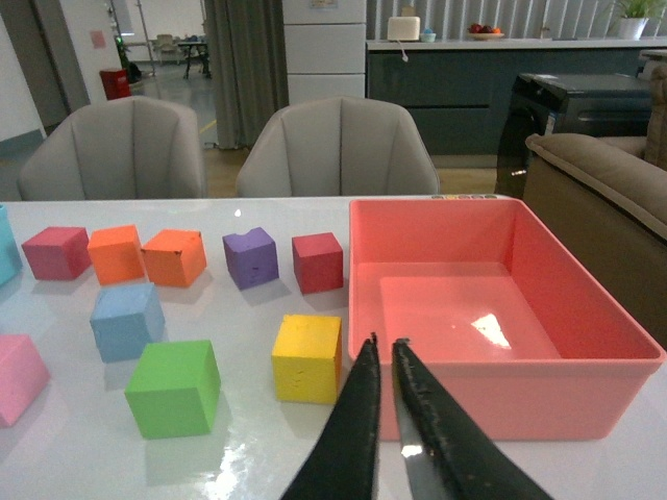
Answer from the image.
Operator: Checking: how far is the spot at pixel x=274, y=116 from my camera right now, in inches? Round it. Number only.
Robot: 41
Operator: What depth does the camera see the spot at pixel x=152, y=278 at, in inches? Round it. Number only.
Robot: 23
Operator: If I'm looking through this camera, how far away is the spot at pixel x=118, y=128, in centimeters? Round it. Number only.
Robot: 105
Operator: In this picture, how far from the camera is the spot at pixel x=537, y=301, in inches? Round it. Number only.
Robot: 20
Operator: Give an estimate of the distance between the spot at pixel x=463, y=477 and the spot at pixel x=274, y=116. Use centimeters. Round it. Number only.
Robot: 106
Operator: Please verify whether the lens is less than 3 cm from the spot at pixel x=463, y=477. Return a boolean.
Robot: false
